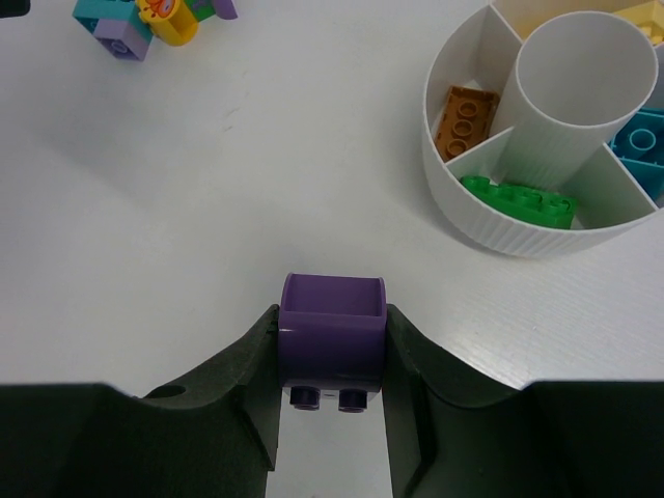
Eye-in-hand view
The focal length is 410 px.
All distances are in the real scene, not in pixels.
need distance the spot at pixel (302, 139) to the spot at pixel (431, 246)
Use a full sentence.
The estimated distance from the spot at pixel (431, 246) to the spot at pixel (302, 139) is 139mm.
From the viewpoint of this shot, is the spot at pixel (531, 15) under 400mm away?
Yes.
the spot at pixel (26, 209) or the spot at pixel (431, 246) nearer to camera
Use a full sentence.
Comparing the spot at pixel (26, 209) and the spot at pixel (431, 246), the smaller distance from the camera belongs to the spot at pixel (431, 246).
Can you tell how far the spot at pixel (3, 182) is from the camera? Use a full sentence.
In camera coordinates, the spot at pixel (3, 182) has a depth of 391mm.
What is the depth value of the spot at pixel (205, 212)? Use a full sentence.
From where the picture was taken, the spot at pixel (205, 212) is about 343mm away.
Does the spot at pixel (302, 139) lie farther from the camera than the spot at pixel (62, 433)?
Yes.
What's the length of the vector from the spot at pixel (3, 182) to the spot at pixel (205, 212)? Use a full sentence.
The straight-line distance between the spot at pixel (3, 182) and the spot at pixel (205, 212) is 221mm.
